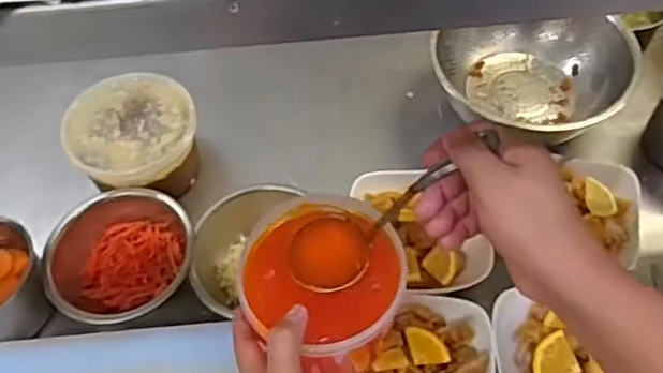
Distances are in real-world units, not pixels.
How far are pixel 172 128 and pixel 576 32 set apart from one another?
50.0cm

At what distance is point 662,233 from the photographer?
0.762 metres

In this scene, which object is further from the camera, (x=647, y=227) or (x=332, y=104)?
(x=332, y=104)

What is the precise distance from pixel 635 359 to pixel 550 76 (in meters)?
0.554

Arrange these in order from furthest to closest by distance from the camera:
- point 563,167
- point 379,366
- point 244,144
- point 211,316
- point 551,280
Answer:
point 244,144
point 563,167
point 211,316
point 379,366
point 551,280

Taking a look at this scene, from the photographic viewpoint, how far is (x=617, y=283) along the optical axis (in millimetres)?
388

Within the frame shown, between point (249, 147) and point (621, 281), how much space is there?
57.0cm

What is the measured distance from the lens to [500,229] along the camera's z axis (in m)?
0.416

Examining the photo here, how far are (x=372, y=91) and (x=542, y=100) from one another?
0.709 ft

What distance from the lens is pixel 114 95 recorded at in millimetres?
797

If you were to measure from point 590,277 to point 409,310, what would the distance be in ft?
0.994

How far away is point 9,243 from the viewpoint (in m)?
0.735

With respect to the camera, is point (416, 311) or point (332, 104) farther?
point (332, 104)

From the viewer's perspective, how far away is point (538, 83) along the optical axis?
86.7 centimetres

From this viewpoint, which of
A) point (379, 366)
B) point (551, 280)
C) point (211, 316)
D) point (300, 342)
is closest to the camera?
point (551, 280)

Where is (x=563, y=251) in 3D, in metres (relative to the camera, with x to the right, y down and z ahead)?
(0.135, 0.038, 0.399)

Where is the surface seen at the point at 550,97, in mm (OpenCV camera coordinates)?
(273, -112, 855)

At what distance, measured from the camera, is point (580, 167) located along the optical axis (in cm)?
78.3

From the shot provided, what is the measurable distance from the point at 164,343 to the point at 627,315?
50.1 cm

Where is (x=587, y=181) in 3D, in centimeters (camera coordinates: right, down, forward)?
(28.2, -0.5, 75.5)

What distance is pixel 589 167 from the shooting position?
779 millimetres

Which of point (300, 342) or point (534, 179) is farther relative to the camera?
point (300, 342)

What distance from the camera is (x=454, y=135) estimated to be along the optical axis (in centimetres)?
45.8
